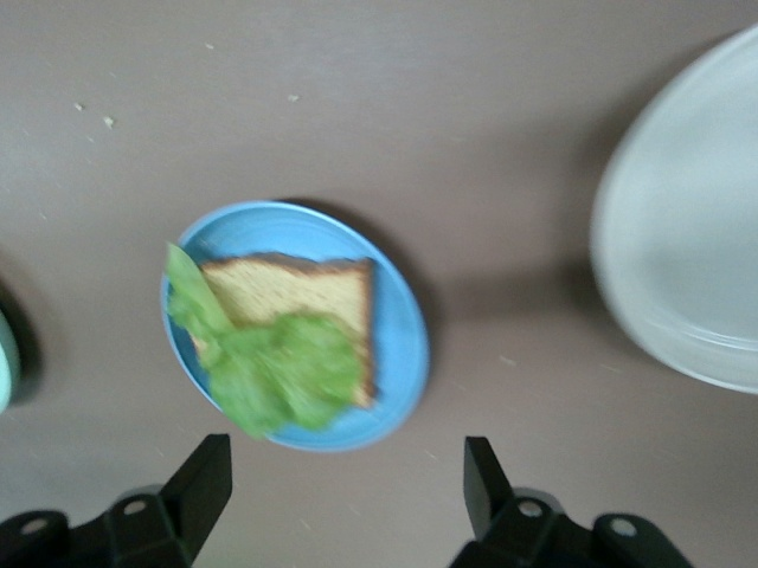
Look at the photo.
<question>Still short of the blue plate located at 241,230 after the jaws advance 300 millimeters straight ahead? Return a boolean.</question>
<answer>false</answer>
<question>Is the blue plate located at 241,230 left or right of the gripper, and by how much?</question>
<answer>left: 77 millimeters</answer>
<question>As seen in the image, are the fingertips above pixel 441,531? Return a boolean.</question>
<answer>true</answer>
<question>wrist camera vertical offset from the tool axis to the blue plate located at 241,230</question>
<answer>up: 80 millimeters</answer>
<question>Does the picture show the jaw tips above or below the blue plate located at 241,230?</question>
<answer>below</answer>
